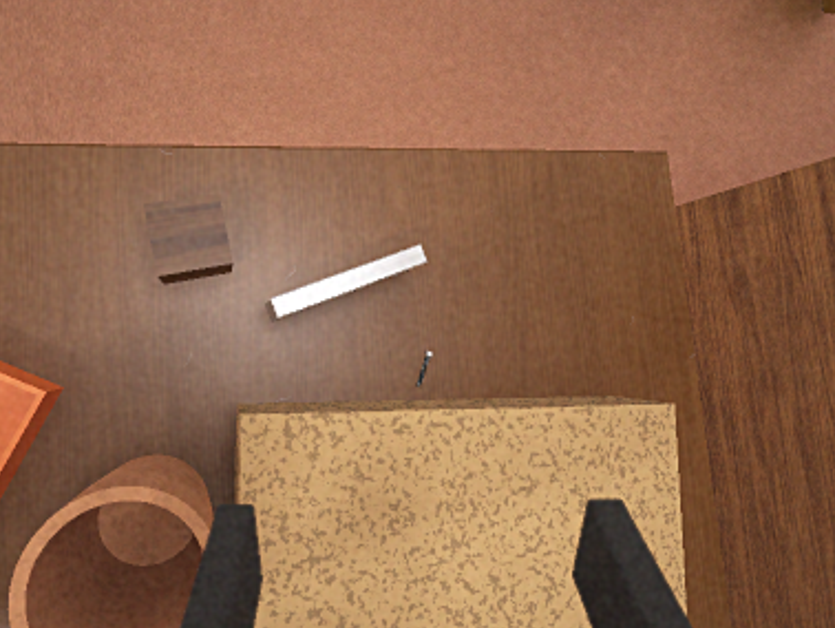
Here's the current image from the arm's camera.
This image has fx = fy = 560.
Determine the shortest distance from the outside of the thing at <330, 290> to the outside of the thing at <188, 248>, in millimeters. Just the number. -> 22
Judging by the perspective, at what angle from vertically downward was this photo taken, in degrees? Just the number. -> 20
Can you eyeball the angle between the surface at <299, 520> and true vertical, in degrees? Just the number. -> 90
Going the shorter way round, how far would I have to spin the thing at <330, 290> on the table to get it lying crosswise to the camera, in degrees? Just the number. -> 22
